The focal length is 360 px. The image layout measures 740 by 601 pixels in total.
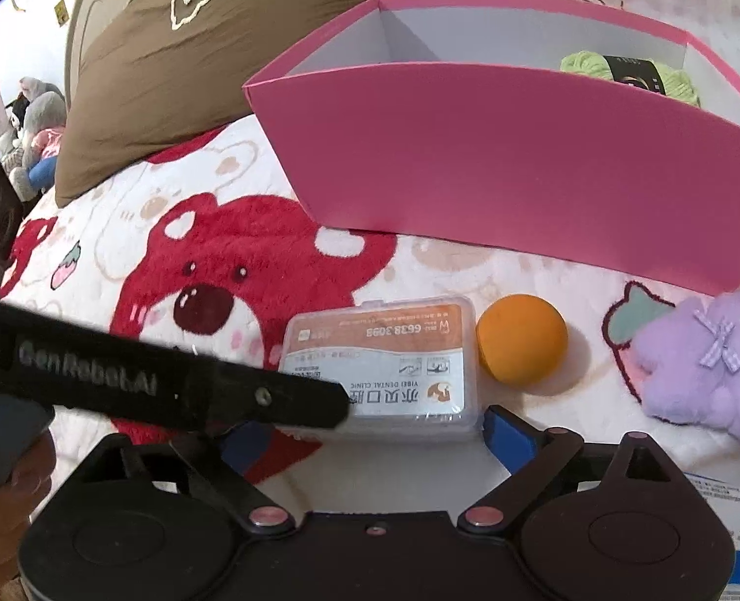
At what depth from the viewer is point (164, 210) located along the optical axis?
12.63 inches

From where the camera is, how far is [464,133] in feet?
0.465

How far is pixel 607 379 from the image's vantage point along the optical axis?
13.9 centimetres

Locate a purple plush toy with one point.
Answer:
[706, 362]

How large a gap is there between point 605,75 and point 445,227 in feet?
0.576

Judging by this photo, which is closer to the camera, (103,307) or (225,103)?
(103,307)

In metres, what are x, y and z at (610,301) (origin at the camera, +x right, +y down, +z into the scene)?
(0.125, -0.002, 0.161)

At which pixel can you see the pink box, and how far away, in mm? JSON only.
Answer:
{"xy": [500, 161], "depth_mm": 147}

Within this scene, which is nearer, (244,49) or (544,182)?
(544,182)

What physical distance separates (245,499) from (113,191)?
0.522 m

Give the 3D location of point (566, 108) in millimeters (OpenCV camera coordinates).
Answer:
(74, -75, 111)

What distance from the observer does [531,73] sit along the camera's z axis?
106 mm

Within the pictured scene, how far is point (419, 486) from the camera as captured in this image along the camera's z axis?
0.445ft

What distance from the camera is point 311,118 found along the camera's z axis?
0.162 meters

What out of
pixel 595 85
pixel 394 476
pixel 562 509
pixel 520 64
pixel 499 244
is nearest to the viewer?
pixel 562 509

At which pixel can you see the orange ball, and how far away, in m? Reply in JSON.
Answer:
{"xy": [522, 346], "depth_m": 0.132}

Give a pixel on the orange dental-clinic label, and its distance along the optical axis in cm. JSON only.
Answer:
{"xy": [382, 362], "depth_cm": 12.9}

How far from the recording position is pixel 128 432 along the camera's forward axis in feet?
0.572

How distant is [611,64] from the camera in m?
0.181

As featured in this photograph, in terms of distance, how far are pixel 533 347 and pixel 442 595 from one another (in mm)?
111

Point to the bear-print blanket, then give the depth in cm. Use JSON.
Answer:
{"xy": [240, 264], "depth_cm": 23.5}

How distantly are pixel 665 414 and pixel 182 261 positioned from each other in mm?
317
